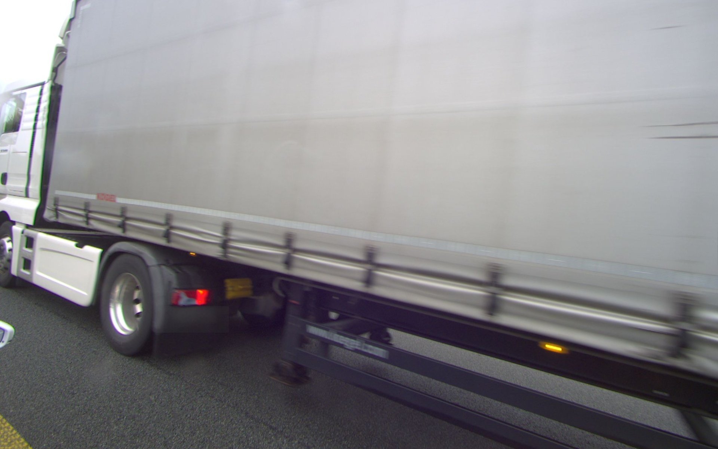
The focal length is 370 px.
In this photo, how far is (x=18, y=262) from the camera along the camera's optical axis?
5.35 meters

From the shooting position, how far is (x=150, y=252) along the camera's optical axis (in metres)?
4.87

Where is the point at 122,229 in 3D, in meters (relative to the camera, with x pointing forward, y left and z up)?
(3.76, 2.42, 0.05)

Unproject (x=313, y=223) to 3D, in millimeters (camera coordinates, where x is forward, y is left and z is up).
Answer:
(2402, 308, 69)

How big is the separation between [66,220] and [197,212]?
8.82ft

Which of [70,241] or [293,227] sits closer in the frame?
[293,227]

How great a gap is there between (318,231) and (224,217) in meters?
0.88

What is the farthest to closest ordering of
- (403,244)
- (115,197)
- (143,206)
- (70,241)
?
1. (70,241)
2. (115,197)
3. (143,206)
4. (403,244)

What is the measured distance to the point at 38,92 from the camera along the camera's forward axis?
527 centimetres

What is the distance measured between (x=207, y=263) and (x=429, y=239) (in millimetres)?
2390

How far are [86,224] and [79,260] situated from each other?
1.41 feet

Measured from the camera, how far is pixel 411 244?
2.01 metres

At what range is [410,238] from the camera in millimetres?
2035

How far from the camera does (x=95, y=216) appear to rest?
13.1 feet

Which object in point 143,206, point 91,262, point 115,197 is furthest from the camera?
point 91,262

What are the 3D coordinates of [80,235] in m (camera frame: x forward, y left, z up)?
(5.12, 3.88, -0.02)

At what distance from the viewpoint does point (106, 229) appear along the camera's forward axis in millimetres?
3900

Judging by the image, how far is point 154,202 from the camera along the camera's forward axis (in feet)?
11.3

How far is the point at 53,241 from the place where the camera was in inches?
180

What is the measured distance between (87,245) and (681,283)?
5.67 metres

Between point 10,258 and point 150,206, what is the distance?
11.8 ft

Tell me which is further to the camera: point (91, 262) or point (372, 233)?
point (91, 262)

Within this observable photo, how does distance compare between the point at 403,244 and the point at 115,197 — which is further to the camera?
the point at 115,197
